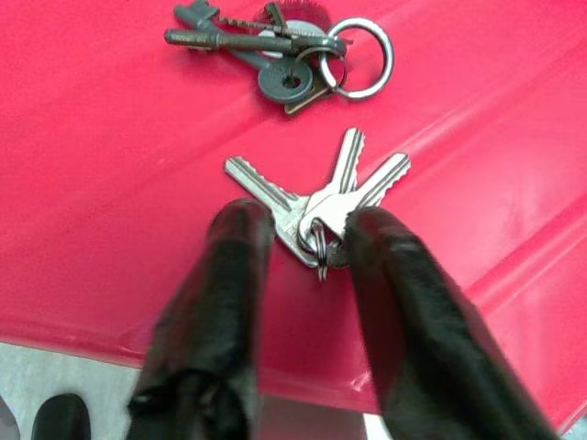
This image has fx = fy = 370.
Input: What is the direct line distance between the silver keys at (317, 210) and pixel (64, 382) (cm)?
Output: Pixel (64, 382) lies at a distance from the silver keys at (317, 210) of about 60.1cm.
Input: the silver keys at (317, 210) further than 5cm from cam
Output: Yes.
Input: Is pixel (286, 166) nearer the camera than pixel (64, 382) is?
Output: Yes.
Input: Which one is more in the foreground, pixel (315, 303) or pixel (474, 109)?
Output: Checking pixel (315, 303) against pixel (474, 109), the one with less depth is pixel (315, 303).
Input: Please tell me the depth of pixel (297, 263) as seen from the camera. Answer in cm.
Output: The camera is separated from pixel (297, 263) by 11.2cm.
Input: Next, the distance between pixel (474, 109) and pixel (297, 263). Answer in cm.
Output: As the crow flies, pixel (474, 109) to pixel (297, 263) is 8.6cm.
